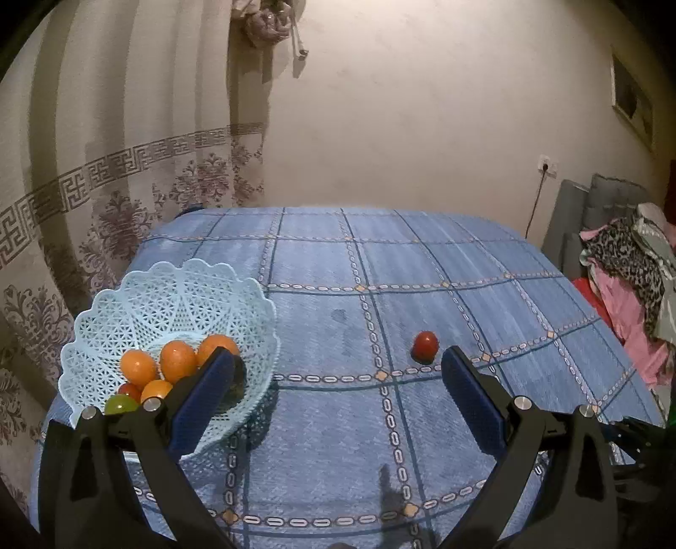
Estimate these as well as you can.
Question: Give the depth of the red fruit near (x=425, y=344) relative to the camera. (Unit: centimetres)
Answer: 23.9 cm

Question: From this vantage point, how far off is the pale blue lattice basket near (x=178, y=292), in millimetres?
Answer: 253 mm

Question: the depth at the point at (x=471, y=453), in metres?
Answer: 0.160 m

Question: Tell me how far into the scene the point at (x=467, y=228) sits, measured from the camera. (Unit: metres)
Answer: 0.520 m

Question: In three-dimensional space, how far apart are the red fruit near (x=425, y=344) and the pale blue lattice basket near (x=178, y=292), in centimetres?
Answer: 27.0 cm

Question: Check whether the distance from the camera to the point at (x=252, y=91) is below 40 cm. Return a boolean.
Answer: false

